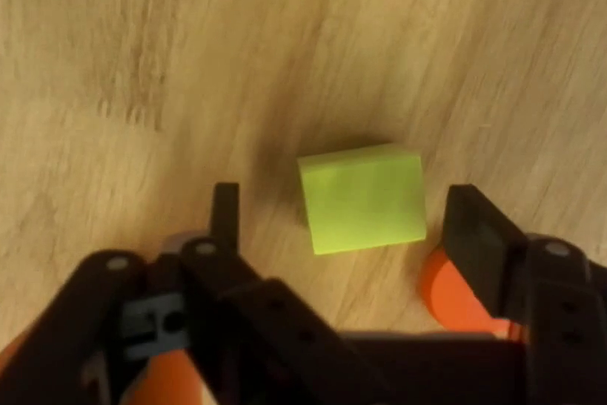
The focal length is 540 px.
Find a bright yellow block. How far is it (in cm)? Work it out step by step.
Location: (362, 183)
Edges: (306, 206), (423, 189)
Span in the image = √((423 − 306)² + (206 − 189)²) = 118 px
Physical span ≈ 3.4 cm
Depth = focal length × physical span ÷ span in the image = 540 × 3.4 ÷ 118 = 15.6 cm
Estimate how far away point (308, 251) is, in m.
0.194
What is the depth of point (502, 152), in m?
0.181
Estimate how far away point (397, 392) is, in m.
0.075
